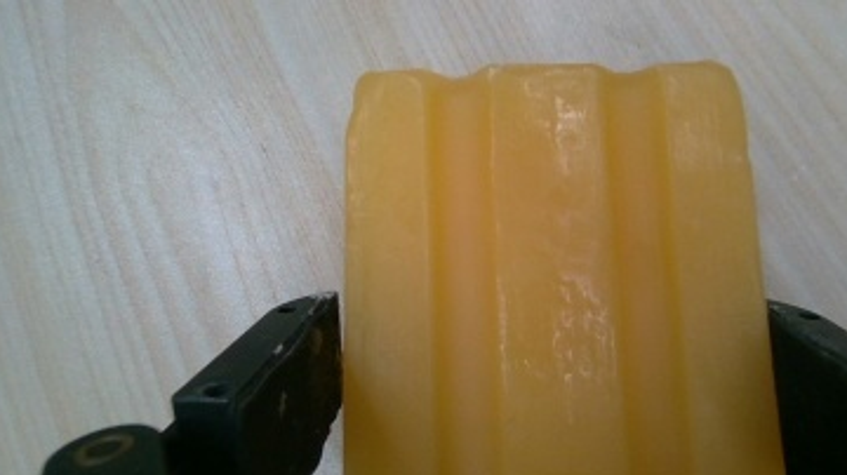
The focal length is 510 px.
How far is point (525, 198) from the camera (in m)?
0.08
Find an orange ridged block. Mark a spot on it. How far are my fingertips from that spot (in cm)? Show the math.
Where the fingertips would meet: at (526, 311), depth ≈ 11.2 cm
Orange ridged block: at (561, 412), depth ≈ 7.4 cm
Forward = object depth − fingertip depth = 7.4 − 11.2 = -3.8 cm
Right of the fingertips ≈ 0.2 cm
Down from the fingertips ≈ 1.2 cm
Distance = √(forward² + right² + down²) = √((-3.8)² + 0.2² + 1.2²) = 4.0 cm
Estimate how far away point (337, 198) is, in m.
0.12
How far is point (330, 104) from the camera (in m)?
0.12
